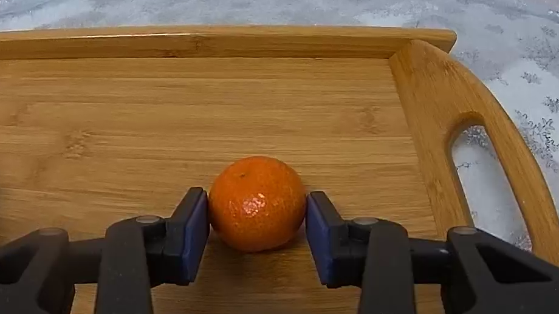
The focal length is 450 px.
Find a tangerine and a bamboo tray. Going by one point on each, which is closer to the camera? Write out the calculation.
Tangerine: pixel (257, 204), depth ≈ 13.7 cm
Bamboo tray: pixel (421, 92), depth ≈ 22.9 cm
Compare the depths: 13.7 < 22.9
Closer: tangerine
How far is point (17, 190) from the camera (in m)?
0.191
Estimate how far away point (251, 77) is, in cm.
25.7
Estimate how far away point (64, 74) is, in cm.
26.4
